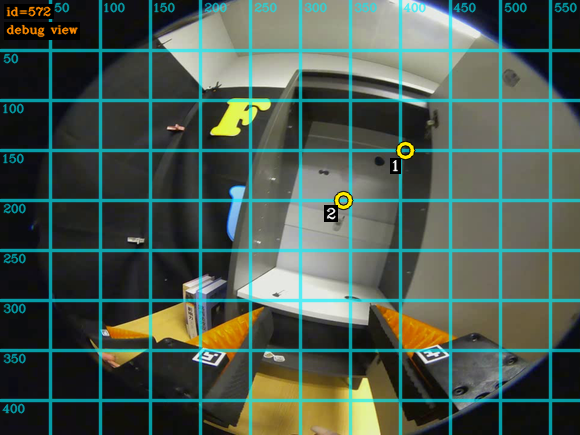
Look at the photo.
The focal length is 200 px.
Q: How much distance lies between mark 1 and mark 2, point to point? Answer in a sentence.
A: In the real scene, mark 1 and mark 2 are separated by 0.322 meters, point to point.
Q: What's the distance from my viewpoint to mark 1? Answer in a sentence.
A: The depth of mark 1 is 0.572 meters.
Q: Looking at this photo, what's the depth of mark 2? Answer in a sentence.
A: The camera depth at mark 2 is 0.614 meters.
